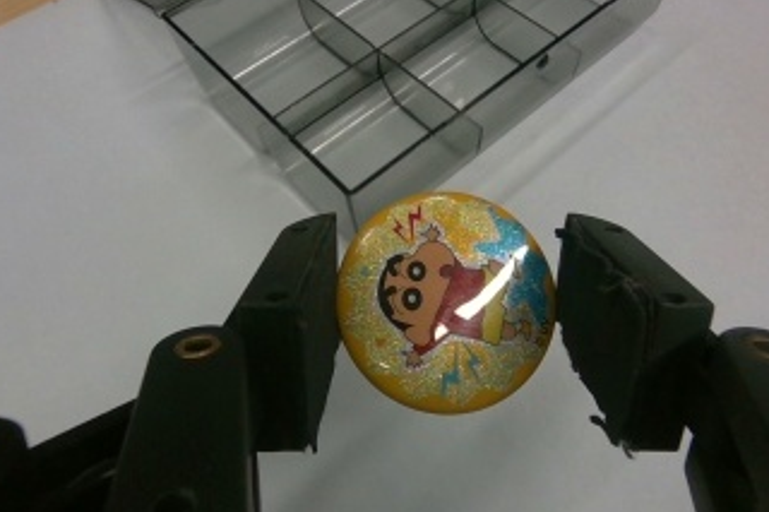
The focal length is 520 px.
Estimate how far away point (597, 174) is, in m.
0.218
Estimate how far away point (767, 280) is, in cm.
19.3
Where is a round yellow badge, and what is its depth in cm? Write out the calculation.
Position in the image: (445, 280)
Edges: (445, 193), (445, 412)
Size in the image = 412 - 193 = 219 px
Actual size ~ 3.8 cm
Depth = focal length * actual size / size in the image = 520 * 3.8 / 219 = 9.0 cm
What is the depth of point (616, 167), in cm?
21.9
